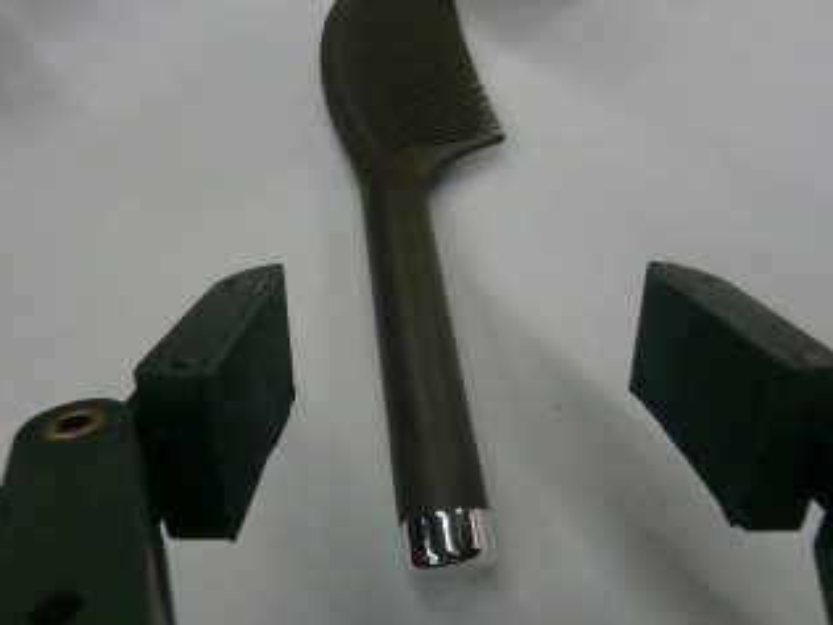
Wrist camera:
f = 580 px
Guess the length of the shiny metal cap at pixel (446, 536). about 0.7in
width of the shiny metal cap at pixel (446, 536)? about 0.4in
